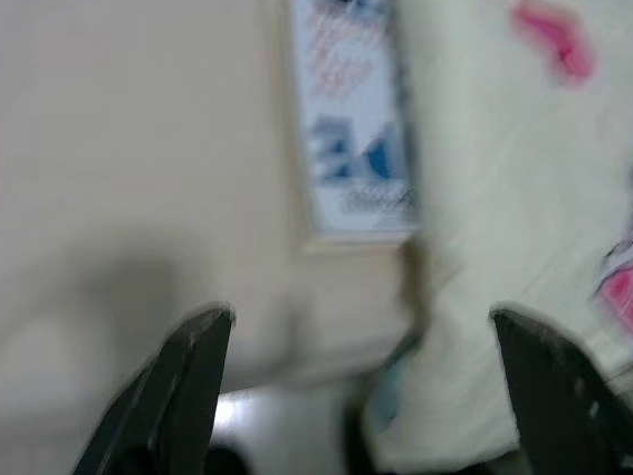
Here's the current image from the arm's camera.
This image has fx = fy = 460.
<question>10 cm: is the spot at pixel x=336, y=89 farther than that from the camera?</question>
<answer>Yes</answer>
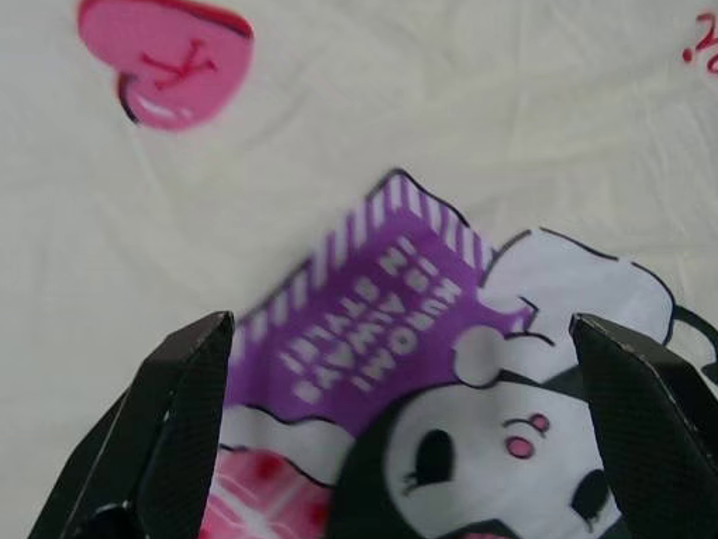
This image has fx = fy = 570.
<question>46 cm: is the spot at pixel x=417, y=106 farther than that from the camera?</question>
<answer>No</answer>
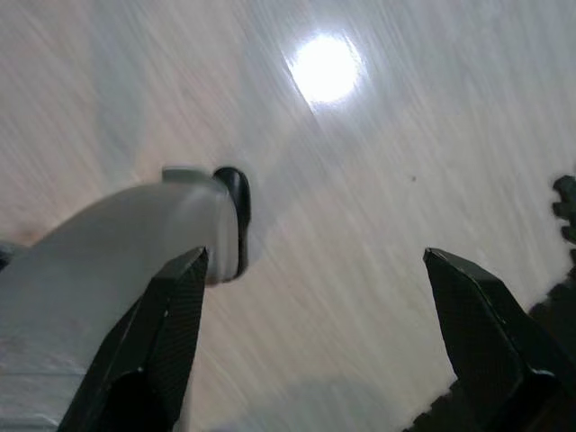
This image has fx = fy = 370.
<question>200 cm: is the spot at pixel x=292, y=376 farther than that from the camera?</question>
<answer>No</answer>
